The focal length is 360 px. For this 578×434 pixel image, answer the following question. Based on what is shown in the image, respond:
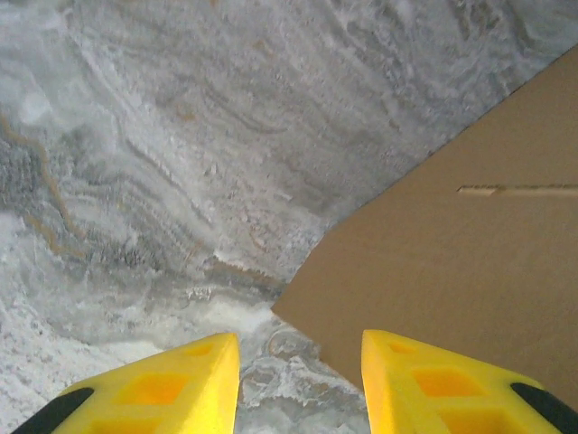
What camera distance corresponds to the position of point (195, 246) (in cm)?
17.7

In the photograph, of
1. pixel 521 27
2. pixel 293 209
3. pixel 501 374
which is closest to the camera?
pixel 501 374

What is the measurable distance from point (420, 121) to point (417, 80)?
0.100 ft

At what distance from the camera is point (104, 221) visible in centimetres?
16.3

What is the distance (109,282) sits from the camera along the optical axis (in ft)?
0.529

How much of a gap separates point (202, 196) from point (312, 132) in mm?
76

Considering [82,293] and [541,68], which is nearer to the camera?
[82,293]

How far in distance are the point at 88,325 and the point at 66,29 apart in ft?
0.457

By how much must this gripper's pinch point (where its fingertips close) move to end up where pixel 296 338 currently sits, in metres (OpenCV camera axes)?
(0.000, 0.030, 0.098)

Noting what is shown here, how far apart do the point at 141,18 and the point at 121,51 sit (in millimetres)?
22

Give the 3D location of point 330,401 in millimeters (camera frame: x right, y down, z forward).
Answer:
(21, 101, 194)

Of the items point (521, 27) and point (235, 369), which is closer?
point (235, 369)

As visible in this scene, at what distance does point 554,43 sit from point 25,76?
0.397m

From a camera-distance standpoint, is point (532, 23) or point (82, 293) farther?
point (532, 23)

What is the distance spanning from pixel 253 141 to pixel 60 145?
9.2 cm

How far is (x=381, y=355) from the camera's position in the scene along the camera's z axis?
75 millimetres

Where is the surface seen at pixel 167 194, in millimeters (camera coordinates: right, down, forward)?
(-62, -11, 175)

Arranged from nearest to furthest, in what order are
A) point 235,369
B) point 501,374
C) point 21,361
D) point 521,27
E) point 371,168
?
point 501,374 → point 235,369 → point 21,361 → point 371,168 → point 521,27

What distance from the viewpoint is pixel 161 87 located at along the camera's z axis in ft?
0.592

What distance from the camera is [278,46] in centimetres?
20.9

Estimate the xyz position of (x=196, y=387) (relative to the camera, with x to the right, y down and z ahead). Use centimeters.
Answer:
(-1.8, 3.1, 6.4)

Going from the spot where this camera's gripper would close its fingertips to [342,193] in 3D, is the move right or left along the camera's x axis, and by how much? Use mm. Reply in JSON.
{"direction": "right", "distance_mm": 28}

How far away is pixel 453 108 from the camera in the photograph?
257mm

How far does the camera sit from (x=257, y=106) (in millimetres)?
199

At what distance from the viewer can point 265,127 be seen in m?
0.199

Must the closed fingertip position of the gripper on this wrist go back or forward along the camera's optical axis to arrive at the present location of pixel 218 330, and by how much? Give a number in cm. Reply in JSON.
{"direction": "forward", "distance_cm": 8.3}

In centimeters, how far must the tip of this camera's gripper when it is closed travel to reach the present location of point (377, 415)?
2.4
